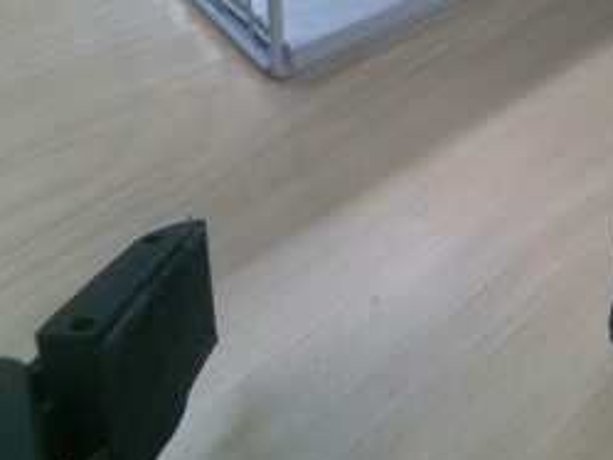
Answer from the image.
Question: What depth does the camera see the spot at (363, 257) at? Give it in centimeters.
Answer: 14.8 cm

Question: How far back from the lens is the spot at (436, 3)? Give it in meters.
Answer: 0.199 m

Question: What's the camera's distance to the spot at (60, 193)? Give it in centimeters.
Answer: 16.0 cm

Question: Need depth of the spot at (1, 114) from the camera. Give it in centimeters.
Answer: 17.6 cm

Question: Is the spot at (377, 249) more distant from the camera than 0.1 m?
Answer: Yep

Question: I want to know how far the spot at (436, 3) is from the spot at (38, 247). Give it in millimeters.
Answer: 160 mm

